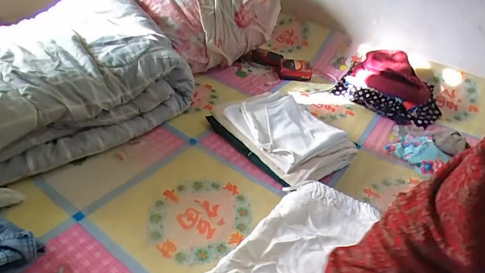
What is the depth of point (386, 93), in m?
0.982
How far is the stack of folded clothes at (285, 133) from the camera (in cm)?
81.6
